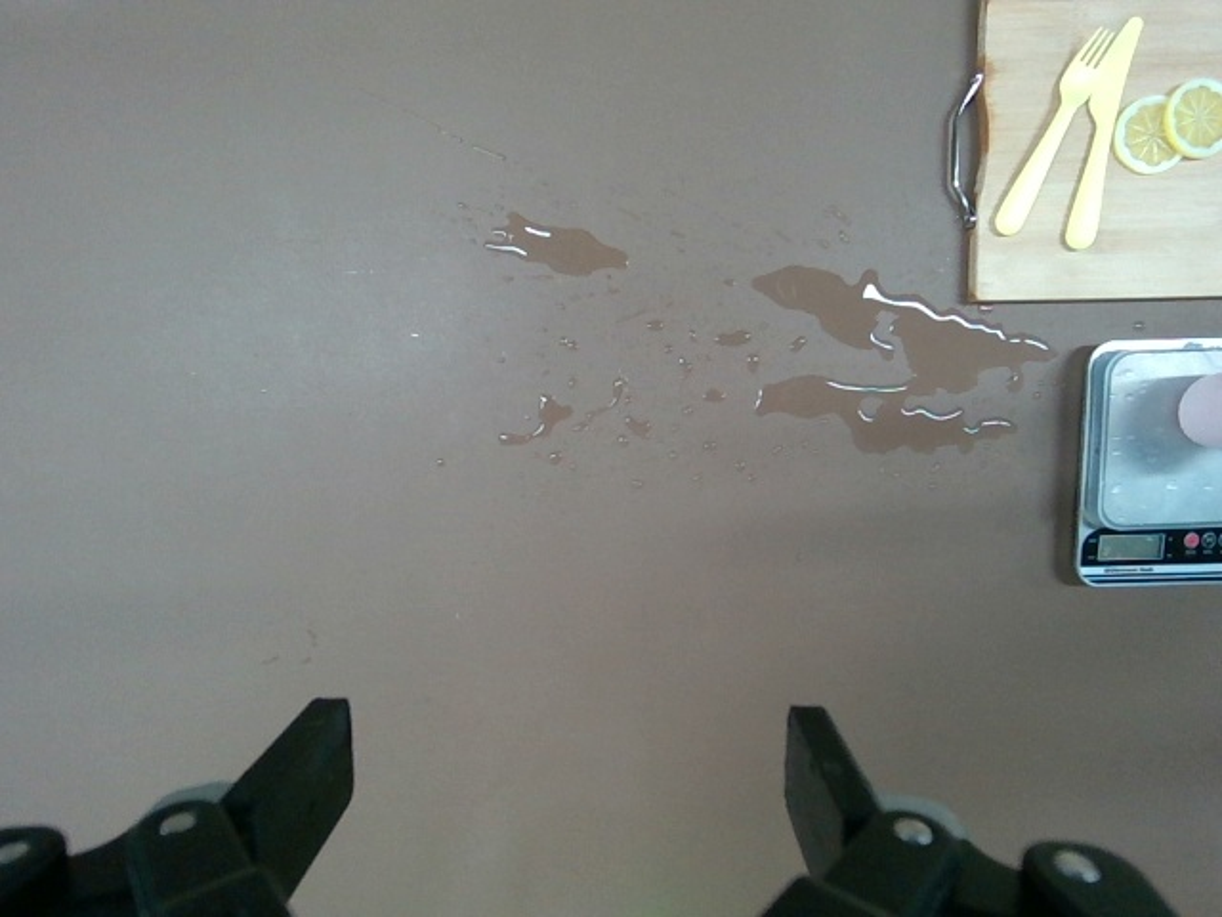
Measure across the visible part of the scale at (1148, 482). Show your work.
Real size: about 20.1 cm
Opposite edges: (1148, 341), (1148, 583)
Size in the image = 583 - 341 = 242 px
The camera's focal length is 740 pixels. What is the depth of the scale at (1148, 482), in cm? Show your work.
Depth = focal length * real size / size in the image = 740 * 20.1 / 242 = 61.5 cm
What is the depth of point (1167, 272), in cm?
58.8
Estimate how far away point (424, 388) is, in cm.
61.2
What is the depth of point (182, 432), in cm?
61.5
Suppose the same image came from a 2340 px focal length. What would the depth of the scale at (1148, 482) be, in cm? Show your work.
Depth = focal length * real size / size in the image = 2340 * 20.1 / 242 = 194.4 cm
